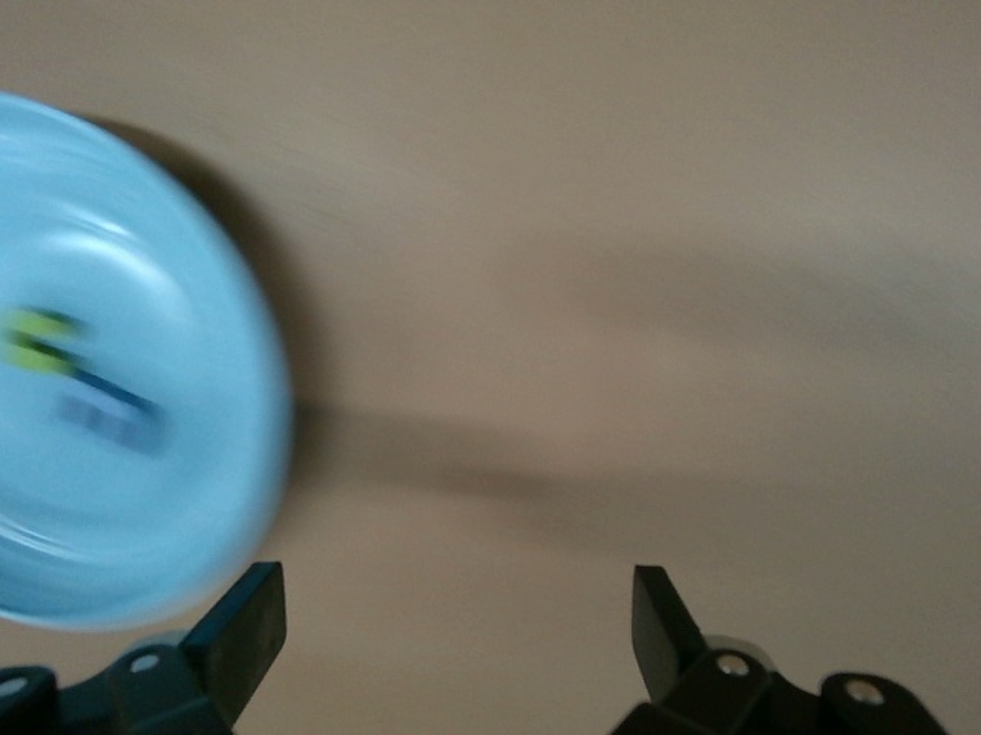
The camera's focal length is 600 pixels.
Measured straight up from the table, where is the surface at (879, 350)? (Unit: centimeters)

0.0cm

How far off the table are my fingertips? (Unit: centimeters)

7.2cm

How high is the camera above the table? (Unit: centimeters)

21.6cm

